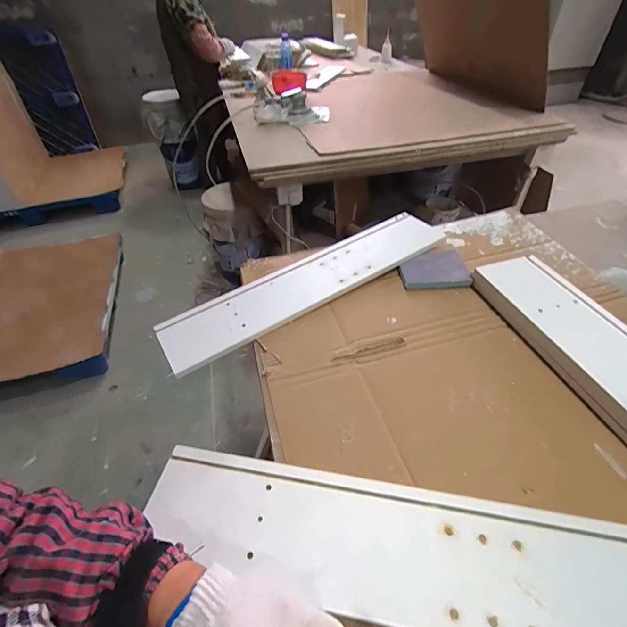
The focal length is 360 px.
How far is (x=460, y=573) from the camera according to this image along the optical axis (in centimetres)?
33.1

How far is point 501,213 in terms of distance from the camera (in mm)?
822

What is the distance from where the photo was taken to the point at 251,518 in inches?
14.60

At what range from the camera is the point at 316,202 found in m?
1.778

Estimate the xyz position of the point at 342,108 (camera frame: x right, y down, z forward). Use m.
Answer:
(0.142, -1.005, 1.747)

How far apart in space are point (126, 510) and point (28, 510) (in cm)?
7.0

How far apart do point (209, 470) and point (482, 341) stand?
42.5 cm

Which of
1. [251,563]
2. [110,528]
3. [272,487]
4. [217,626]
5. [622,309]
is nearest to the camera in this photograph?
[217,626]

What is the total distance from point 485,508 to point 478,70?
2347 mm

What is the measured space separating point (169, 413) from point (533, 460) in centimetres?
140.2

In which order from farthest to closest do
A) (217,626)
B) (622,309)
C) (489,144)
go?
(489,144), (622,309), (217,626)

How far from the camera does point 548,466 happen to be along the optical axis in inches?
16.26

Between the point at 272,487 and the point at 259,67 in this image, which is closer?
the point at 272,487

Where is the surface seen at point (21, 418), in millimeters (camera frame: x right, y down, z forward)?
(-1187, 428, 1451)

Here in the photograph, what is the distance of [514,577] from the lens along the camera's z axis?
32.7cm

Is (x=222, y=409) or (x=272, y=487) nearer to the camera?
(x=272, y=487)

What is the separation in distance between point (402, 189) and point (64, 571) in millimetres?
2137

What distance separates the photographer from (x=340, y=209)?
5.872 feet

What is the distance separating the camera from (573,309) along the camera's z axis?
1.792 feet

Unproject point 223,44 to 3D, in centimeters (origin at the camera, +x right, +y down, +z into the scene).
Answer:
(-55.8, -166.6, 220.7)

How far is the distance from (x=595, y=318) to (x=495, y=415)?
0.238 m

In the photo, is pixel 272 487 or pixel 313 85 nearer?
pixel 272 487

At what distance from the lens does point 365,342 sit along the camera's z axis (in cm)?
55.8
